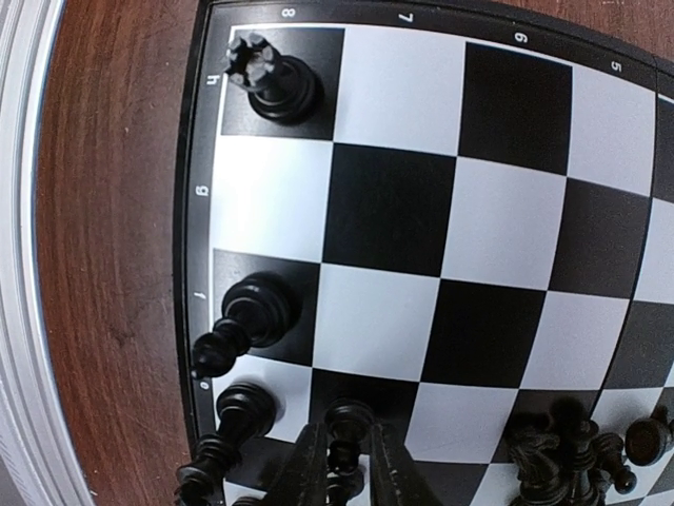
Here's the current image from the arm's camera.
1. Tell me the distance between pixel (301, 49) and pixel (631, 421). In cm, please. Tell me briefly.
Around 16.5cm, point to point.
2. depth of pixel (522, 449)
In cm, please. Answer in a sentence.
I'd estimate 9.1cm.
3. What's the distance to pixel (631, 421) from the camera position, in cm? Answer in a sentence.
I'd estimate 9.1cm.
